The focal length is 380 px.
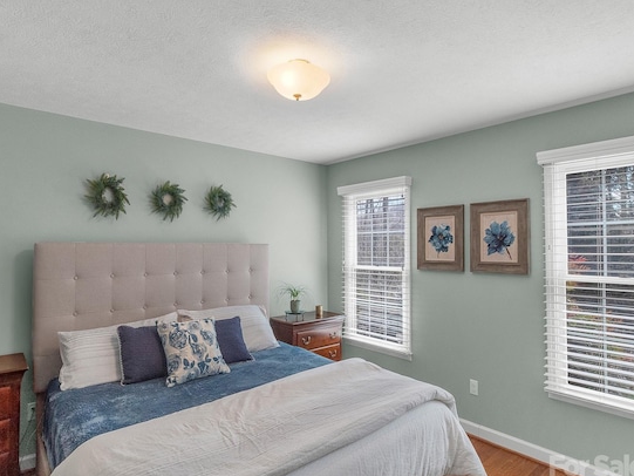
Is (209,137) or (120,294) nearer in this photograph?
(120,294)

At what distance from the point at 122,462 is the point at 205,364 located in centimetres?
106

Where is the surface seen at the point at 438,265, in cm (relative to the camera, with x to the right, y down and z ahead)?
(108, 25, 347)

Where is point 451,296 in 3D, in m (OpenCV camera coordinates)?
(1.17, 0.51, 3.39)

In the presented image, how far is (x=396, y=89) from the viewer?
2445 mm

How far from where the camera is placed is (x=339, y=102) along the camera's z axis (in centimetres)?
264

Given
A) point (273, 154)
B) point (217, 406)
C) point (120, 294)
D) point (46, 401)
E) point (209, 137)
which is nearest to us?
point (217, 406)

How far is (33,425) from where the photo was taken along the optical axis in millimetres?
2528

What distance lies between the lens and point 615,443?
2.54m

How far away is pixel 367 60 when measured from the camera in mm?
2056

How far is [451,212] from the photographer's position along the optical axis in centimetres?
338

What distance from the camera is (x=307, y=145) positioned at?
12.2ft

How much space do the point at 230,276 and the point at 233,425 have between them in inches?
77.4

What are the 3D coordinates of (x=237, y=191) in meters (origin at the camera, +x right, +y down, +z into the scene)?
(-0.79, -0.46, 3.74)

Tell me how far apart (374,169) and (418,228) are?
82 cm

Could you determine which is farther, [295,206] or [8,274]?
[295,206]

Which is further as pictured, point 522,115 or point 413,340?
point 413,340

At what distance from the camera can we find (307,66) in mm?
1935

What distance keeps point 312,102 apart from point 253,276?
1748 millimetres

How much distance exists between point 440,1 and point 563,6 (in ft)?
1.71

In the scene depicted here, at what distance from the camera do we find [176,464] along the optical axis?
134 centimetres

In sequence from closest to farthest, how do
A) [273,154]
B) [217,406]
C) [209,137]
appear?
[217,406], [209,137], [273,154]

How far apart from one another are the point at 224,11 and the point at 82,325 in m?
2.29
